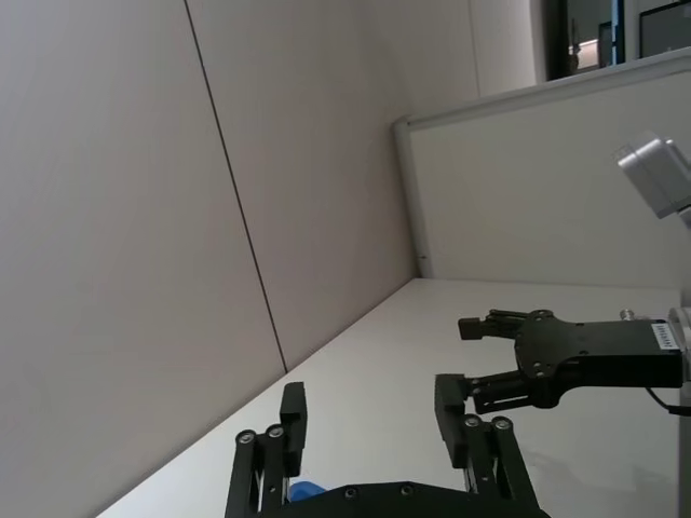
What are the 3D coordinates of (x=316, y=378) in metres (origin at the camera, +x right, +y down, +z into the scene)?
(-0.046, 0.189, 0.642)

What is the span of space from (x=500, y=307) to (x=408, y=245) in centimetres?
27.3

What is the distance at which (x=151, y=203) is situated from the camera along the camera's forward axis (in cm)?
50.9

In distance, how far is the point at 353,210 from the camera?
81.1cm

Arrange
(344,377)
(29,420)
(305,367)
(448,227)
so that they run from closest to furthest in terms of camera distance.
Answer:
(29,420), (344,377), (305,367), (448,227)

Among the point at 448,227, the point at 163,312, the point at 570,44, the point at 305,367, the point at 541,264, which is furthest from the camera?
the point at 570,44

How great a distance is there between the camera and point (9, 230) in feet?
1.311

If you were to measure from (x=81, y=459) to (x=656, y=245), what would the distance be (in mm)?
847

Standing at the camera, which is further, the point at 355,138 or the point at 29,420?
the point at 355,138

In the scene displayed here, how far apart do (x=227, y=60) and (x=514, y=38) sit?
1171 millimetres

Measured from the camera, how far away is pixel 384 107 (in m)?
0.888

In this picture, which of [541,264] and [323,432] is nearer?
[323,432]

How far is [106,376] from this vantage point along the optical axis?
46.5 cm

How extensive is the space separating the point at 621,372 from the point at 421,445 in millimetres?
251

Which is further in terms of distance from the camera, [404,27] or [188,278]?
[404,27]

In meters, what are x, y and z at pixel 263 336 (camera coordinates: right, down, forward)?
(-0.126, 0.126, 0.644)

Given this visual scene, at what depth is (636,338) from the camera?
28.6cm

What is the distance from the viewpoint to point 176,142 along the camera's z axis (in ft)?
1.759

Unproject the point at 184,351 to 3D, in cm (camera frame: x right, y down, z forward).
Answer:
(-20.8, 12.5, 53.9)

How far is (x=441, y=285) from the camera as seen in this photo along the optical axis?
0.905 metres

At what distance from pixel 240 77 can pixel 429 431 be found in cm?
53.5

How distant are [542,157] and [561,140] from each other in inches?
1.58

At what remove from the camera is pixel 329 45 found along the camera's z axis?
29.72 inches
